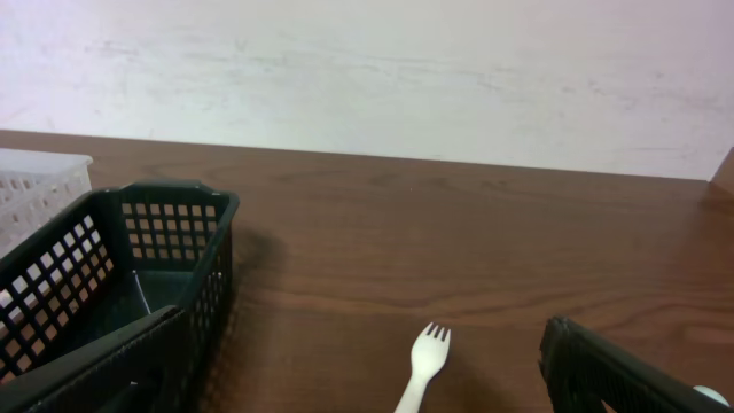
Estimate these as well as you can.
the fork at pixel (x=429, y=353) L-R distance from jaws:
2.0 in to the right
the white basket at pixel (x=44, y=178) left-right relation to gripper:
left
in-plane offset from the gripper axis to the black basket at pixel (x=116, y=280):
8.7 in to the left; 5.0 in down
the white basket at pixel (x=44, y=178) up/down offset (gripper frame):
2.2 in down
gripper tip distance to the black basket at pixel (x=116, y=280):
12.7 in
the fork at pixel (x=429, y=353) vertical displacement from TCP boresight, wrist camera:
6.0 in down
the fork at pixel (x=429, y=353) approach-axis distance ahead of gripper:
5.6 in
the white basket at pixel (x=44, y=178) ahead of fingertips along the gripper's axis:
10.5 in
